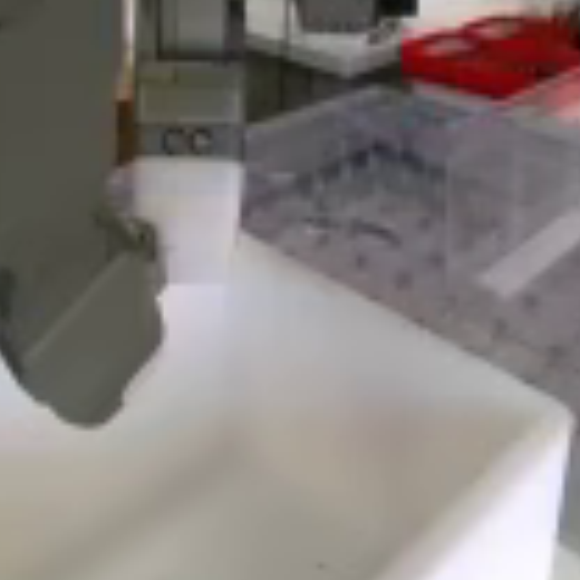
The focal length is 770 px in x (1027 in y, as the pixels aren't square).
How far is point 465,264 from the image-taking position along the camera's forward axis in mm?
319

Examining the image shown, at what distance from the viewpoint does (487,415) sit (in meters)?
0.165

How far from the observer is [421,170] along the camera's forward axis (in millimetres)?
474

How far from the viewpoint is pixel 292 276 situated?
0.200 metres

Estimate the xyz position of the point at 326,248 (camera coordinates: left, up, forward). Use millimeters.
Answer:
(-18, 16, 378)

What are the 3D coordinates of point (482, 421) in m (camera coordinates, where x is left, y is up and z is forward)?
(-0.042, -0.021, 0.166)

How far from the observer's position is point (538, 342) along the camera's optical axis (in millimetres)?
294

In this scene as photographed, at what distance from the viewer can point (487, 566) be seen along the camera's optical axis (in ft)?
0.460

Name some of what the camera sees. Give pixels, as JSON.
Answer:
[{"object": "square white container", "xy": [554, 515]}]

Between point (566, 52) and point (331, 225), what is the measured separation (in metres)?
0.604

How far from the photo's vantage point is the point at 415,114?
53.7 cm

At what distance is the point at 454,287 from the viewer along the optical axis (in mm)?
323
